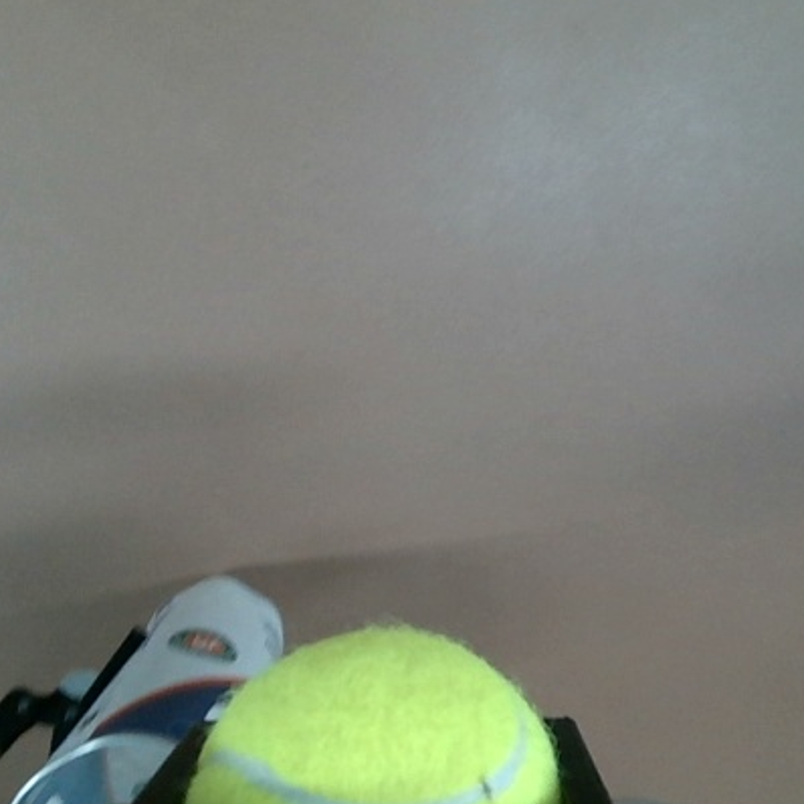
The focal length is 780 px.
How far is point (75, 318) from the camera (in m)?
0.40
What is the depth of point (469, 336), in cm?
42.9
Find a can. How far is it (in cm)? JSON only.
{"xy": [217, 633], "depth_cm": 35.4}
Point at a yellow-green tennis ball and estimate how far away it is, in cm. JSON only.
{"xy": [374, 802], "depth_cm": 10.5}
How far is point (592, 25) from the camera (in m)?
0.40
